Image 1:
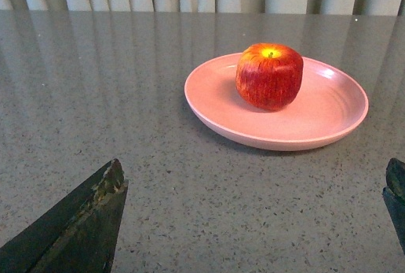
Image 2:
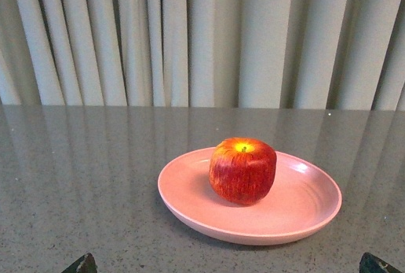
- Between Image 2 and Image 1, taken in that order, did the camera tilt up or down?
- down
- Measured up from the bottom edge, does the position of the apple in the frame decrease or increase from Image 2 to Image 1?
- increase
